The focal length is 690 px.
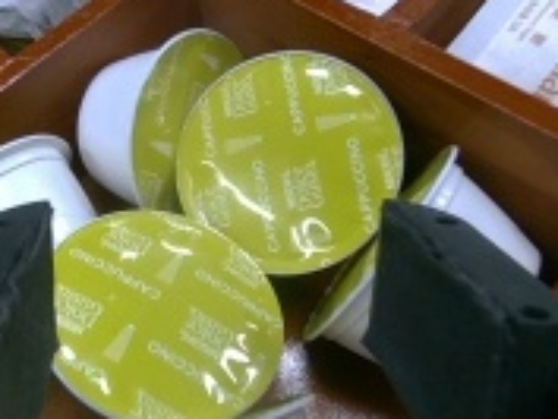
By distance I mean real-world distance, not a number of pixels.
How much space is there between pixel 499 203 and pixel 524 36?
0.136 feet

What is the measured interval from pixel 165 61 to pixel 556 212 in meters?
0.092

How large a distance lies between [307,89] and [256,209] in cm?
3.1

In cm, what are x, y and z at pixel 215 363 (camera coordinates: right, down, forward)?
(-1.3, 3.1, 13.7)

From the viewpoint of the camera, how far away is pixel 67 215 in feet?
0.502

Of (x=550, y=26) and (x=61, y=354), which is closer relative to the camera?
(x=61, y=354)

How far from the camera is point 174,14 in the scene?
19.3 cm

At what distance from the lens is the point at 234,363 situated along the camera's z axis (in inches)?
5.45

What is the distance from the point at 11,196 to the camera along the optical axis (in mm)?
148

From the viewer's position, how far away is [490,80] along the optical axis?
0.155m

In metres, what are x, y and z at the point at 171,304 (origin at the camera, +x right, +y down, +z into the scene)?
(-0.023, 0.020, 0.142)

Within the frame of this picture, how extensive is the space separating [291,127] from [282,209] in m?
0.020

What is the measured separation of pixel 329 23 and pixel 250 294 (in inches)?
2.68

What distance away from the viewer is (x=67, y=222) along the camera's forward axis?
15.2cm

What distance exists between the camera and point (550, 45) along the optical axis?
0.173 metres

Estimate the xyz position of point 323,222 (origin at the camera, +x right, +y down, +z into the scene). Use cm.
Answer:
(0.9, 0.3, 15.8)

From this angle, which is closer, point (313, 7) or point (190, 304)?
point (190, 304)

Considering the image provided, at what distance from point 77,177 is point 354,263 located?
76 millimetres

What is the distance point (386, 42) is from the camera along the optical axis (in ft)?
0.534

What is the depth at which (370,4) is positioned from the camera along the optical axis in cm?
18.8

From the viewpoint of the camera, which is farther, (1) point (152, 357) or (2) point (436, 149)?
(2) point (436, 149)
